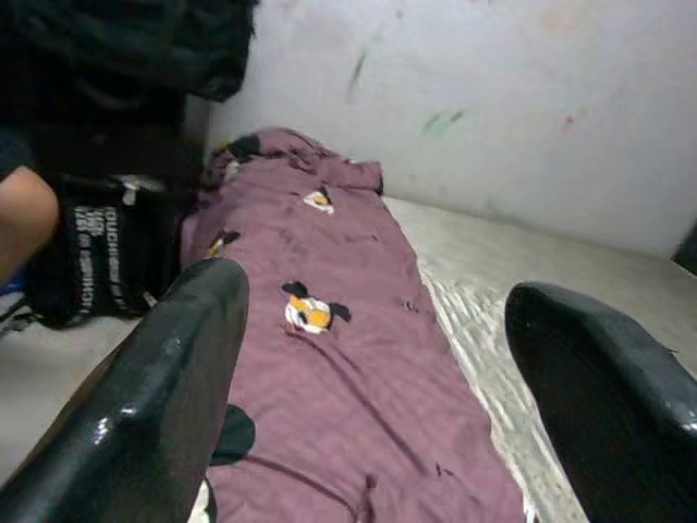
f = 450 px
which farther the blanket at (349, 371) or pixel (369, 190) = pixel (369, 190)
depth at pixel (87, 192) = 99.1 cm
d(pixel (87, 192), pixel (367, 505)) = 90.8 cm
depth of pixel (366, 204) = 122.0 cm
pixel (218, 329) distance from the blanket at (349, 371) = 58.3 cm
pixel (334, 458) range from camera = 50.9 cm
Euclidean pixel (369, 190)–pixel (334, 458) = 91.0 cm
